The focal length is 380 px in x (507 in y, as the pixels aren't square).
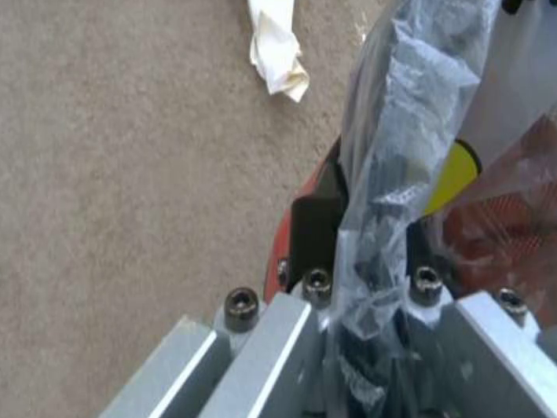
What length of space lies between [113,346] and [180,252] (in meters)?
0.091

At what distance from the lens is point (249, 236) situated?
433mm

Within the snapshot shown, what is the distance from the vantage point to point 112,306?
0.395 m

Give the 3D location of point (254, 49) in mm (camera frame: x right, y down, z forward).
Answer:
(-30, -152, 487)

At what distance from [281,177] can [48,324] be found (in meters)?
0.258

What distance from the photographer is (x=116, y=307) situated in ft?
1.298

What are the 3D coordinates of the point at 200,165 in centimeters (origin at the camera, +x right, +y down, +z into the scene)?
(-8.7, -3.8, 44.7)

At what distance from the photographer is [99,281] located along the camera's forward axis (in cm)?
39.9

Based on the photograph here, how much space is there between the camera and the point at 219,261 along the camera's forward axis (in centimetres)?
42.2

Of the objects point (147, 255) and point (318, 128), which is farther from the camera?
point (318, 128)

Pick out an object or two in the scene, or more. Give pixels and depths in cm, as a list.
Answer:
- crumpled tissue (273, 25): 47.7 cm

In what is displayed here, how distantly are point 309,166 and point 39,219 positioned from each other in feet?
0.945

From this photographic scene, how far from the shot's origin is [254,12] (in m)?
0.478

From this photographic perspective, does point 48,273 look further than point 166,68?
No

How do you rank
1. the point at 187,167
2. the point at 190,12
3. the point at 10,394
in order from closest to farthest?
the point at 10,394 < the point at 187,167 < the point at 190,12

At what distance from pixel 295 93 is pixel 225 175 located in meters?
0.110

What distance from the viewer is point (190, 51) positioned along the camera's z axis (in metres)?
0.485

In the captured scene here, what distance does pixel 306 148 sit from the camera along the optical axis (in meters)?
0.471
